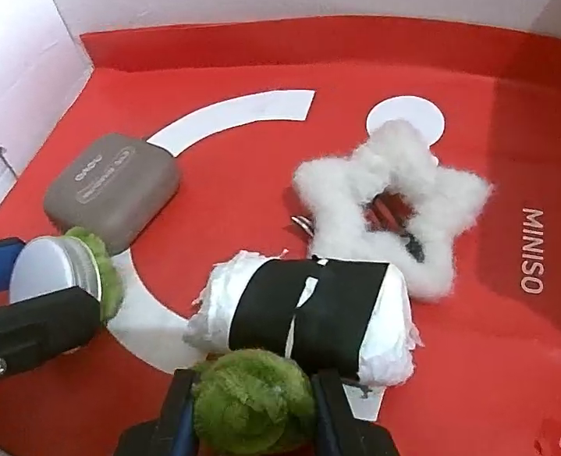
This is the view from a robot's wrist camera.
Operator: how far is it the spot at pixel (395, 28) to the spot at pixel (133, 276)
A: 28.8 centimetres B: 55.6 centimetres C: 107.5 centimetres D: 14.9 centimetres
Robot: D
Operator: The spot at pixel (133, 276) — depth?
A: 33.4 centimetres B: 16.7 centimetres
Robot: B
Operator: Along the viewing direction, how far away is the spot at pixel (275, 96)?
A: 36.9 centimetres B: 21.5 centimetres
Robot: B
Operator: Estimate how far from the lens the spot at pixel (257, 71) is.
A: 10.6 centimetres B: 22.7 centimetres
Robot: B
Operator: Compute the depth of the spot at pixel (79, 83) in camera coordinates.
A: 25.3 centimetres B: 42.5 centimetres
Robot: A
